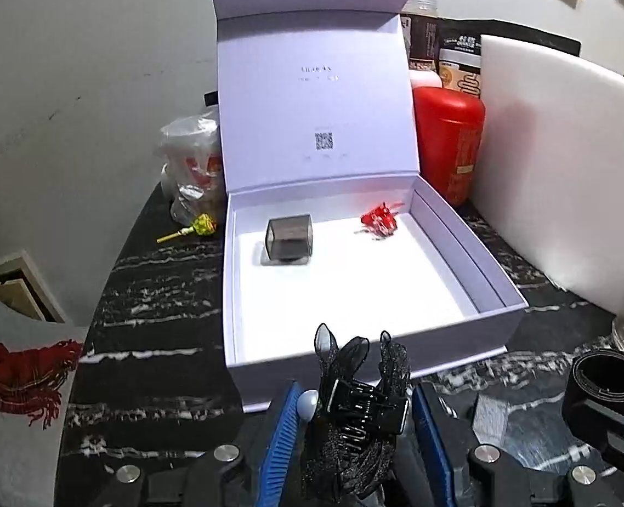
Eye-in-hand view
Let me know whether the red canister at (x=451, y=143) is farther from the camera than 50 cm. No.
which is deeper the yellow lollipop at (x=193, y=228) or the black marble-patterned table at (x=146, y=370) yellow lollipop
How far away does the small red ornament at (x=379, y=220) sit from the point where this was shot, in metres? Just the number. 0.373
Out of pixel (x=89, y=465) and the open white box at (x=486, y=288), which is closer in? pixel (x=89, y=465)
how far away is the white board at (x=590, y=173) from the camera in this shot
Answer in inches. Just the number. 9.5
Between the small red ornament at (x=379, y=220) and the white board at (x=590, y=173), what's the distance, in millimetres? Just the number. 239
